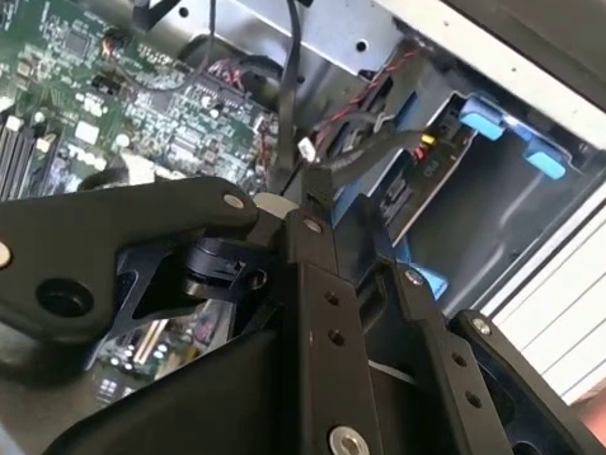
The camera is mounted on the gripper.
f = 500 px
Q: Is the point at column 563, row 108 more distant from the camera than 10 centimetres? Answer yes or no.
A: yes
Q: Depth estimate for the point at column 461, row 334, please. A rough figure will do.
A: 11 centimetres
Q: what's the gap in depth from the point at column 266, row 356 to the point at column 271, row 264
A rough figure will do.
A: 3 centimetres
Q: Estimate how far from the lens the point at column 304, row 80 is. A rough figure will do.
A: 33 centimetres
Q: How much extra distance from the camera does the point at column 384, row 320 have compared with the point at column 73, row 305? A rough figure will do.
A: 4 centimetres
